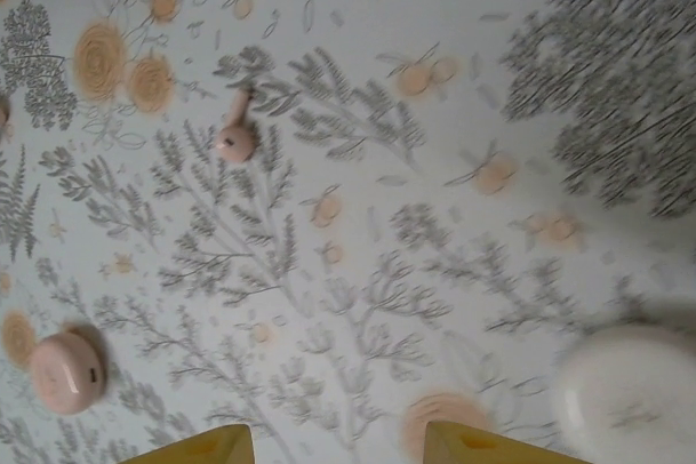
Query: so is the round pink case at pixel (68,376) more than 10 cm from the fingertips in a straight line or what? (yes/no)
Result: yes
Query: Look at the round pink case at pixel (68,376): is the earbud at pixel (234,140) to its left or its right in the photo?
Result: right
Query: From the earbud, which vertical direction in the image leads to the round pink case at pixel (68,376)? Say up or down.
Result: down
